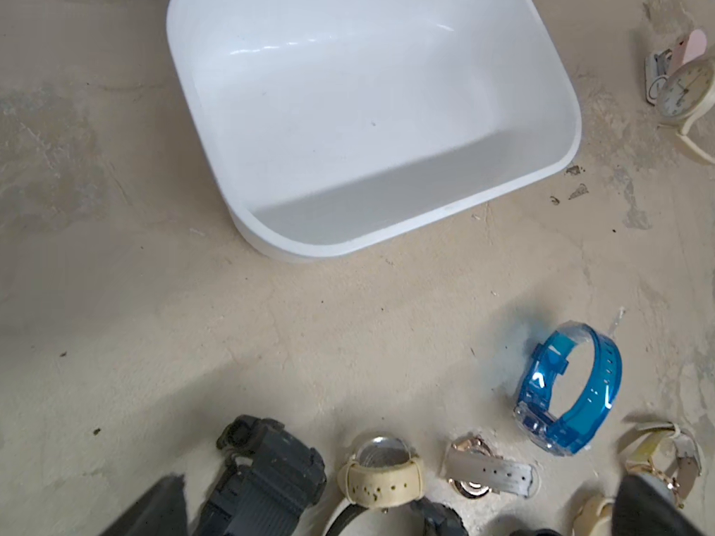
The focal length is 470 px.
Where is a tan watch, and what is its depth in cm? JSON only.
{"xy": [381, 481], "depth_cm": 21.9}
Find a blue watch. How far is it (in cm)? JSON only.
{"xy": [560, 434], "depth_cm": 27.0}
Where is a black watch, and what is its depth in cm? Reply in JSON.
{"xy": [268, 487], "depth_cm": 18.8}
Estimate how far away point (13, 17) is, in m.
0.26
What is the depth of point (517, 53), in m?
0.36
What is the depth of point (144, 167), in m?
0.27
